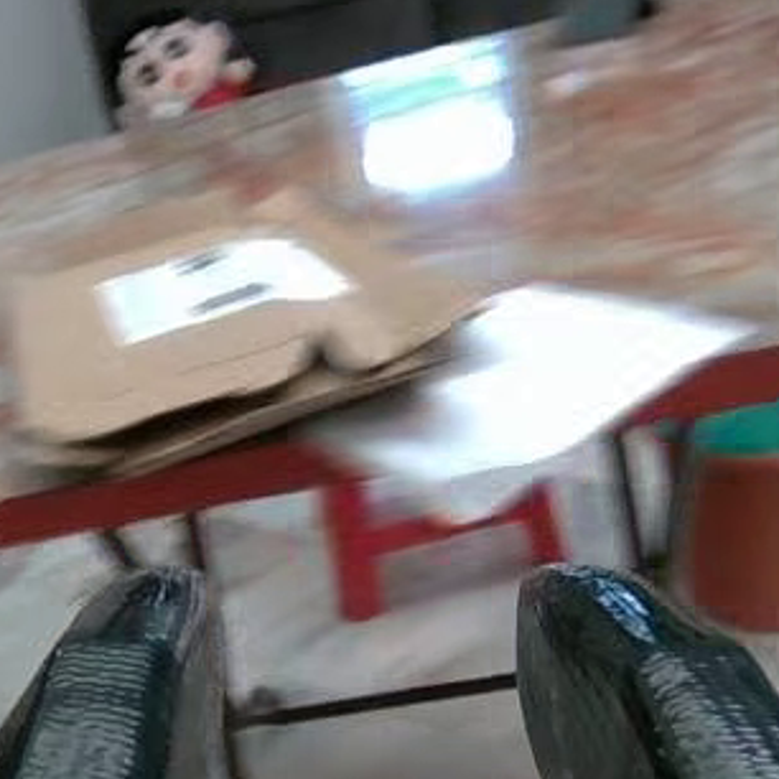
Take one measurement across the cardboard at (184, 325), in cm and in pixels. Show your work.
Real span ≈ 16.6 cm
Edges: (16, 382), (397, 255)
Span in the image = √((397 − 16)² + (382 − 255)²) = 402 px
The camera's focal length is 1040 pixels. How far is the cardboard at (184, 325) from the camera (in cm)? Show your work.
Depth = focal length × real span / span in the image = 1040 × 16.6 / 402 = 42.9 cm
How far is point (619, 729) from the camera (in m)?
0.072
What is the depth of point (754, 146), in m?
0.486
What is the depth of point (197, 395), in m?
0.342
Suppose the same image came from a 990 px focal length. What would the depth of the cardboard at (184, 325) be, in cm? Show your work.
Depth = focal length × real span / span in the image = 990 × 16.6 / 402 = 40.9 cm
